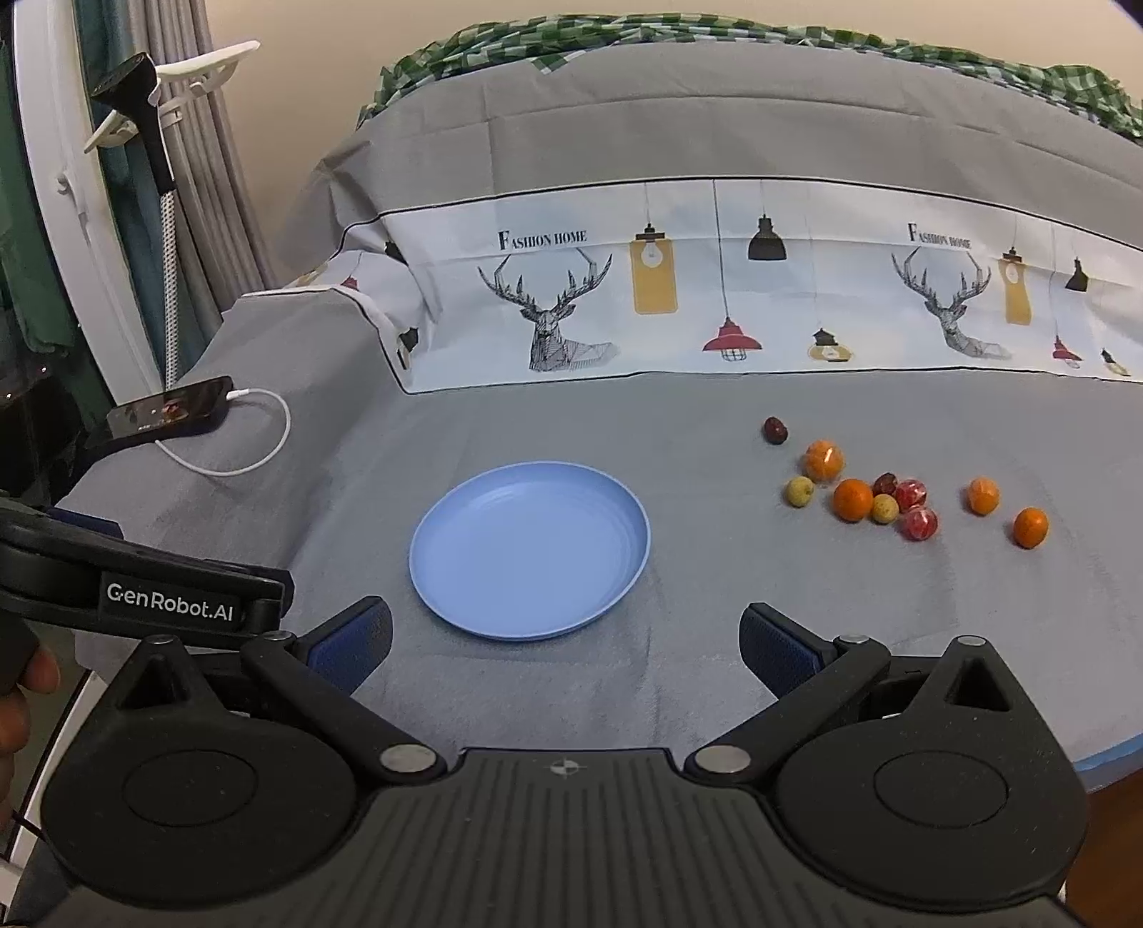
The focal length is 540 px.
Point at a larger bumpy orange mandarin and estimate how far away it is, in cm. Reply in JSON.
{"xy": [823, 462], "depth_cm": 45.7}
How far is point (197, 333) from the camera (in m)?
0.803
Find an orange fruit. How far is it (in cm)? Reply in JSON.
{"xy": [855, 494], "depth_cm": 41.5}
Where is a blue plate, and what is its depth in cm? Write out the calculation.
Position in the image: (529, 549)
Edges: (410, 551), (649, 551)
Apparent size = 649 - 410 = 239 px
Physical size: about 19.6 cm
Depth = focal length * physical size / apparent size = 540 * 19.6 / 239 = 44.3 cm
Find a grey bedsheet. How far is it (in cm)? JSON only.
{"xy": [371, 455], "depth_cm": 59.0}
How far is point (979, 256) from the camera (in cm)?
59.0
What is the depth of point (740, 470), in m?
0.498
